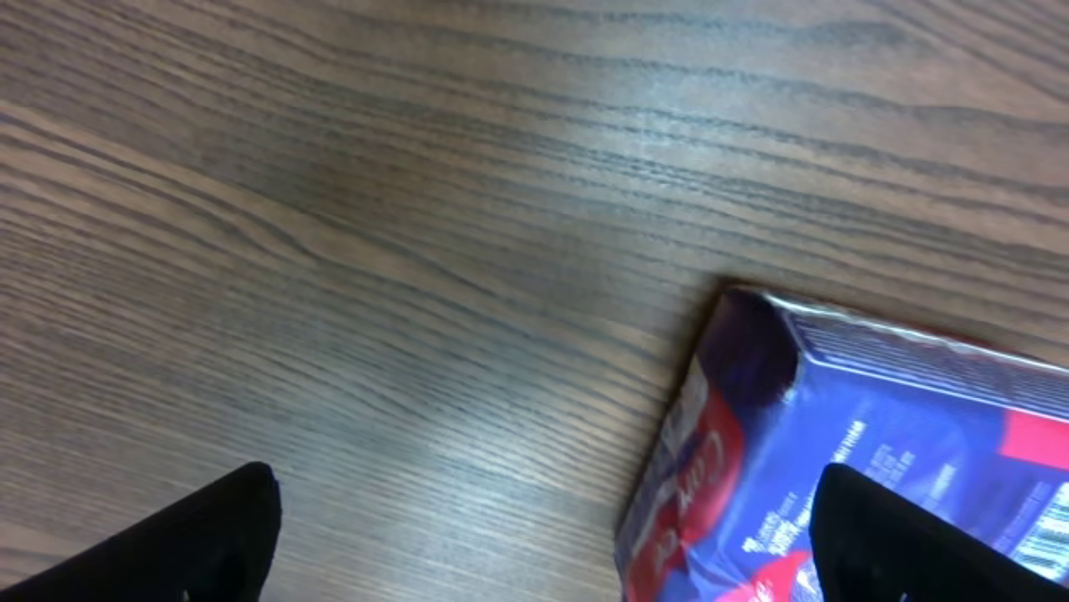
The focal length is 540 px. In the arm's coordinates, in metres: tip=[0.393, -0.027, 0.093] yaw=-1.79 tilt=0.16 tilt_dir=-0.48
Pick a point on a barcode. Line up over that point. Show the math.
Barcode: at (1041, 554)
Spot straight below the gripper: (523, 314)
Gap right in the picture ~ 0.149 m
Gap up in the picture ~ -0.055 m
Picture right, in the arm's axes = (cos(yaw), sin(yaw)) = (cos(-1.79), sin(-1.79)) = (-0.217, -0.976)
Picture up, in the arm's axes = (-sin(yaw), cos(yaw)) = (0.976, -0.217)
Move = gap right * picture right + gap up * picture up = 0.149 * (-0.217, -0.976) + (-0.055) * (0.976, -0.217) = (-0.086, -0.133) m
New position = tip + move = (0.393, -0.027) + (-0.086, -0.133) = (0.307, -0.160) m
Distance to move = sqrt((-0.086)**2 + (-0.133)**2) = 0.158 m
Lined up before the move (within 0.02 m)? 0.158 >= 0.02, so no
